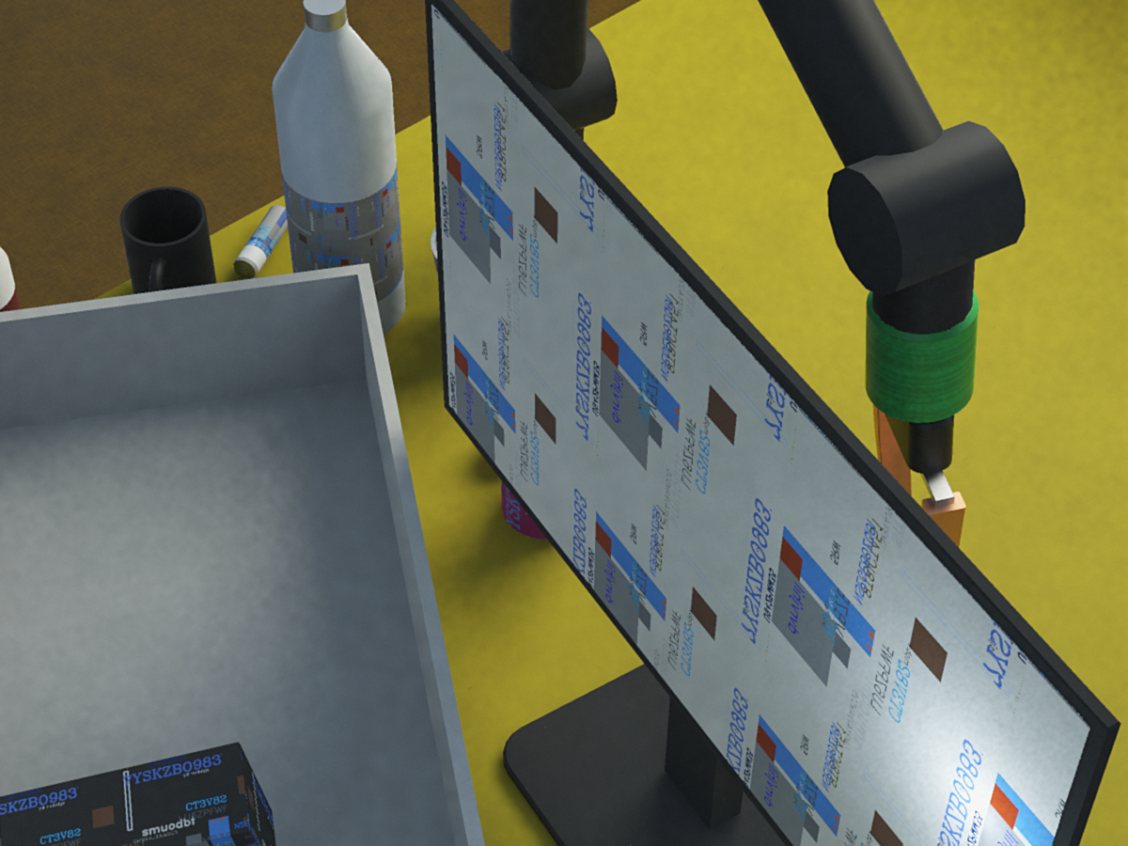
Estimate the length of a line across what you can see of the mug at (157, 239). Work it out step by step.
Actual size: about 6.6 cm
Edge pixels: (124, 244), (208, 232)
Apparent size = sqrt((208 - 124)^2 + (244 - 232)^2) = 85 px
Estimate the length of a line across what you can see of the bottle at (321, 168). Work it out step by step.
Actual size: about 8.7 cm
Edge pixels: (281, 171), (396, 163)
Apparent size = sqrt((396 - 281)^2 + (171 - 163)^2) = 115 px
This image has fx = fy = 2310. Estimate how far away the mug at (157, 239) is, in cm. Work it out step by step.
Depth = focal length * actual size / apparent size = 2310 * 6.6 / 85 = 179.4 cm
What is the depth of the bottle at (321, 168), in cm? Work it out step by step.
Depth = focal length * actual size / apparent size = 2310 * 8.7 / 115 = 174.8 cm
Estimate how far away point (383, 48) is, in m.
3.277
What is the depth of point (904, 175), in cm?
127.1
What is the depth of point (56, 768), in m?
1.584
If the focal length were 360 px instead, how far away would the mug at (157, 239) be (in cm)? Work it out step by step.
Depth = focal length * actual size / apparent size = 360 * 6.6 / 85 = 28.0 cm
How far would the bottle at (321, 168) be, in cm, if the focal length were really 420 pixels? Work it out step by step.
Depth = focal length * actual size / apparent size = 420 * 8.7 / 115 = 31.8 cm
